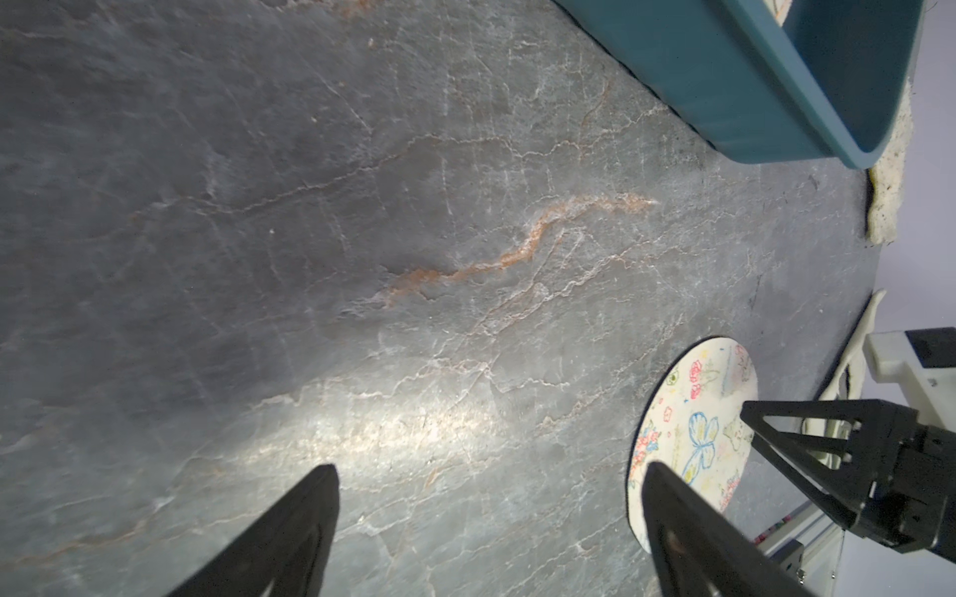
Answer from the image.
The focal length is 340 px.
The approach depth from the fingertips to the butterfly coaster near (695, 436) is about 12.6cm.
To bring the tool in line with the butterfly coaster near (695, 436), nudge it right.
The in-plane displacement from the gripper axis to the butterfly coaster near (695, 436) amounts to 17.1cm right and 12.5cm down.
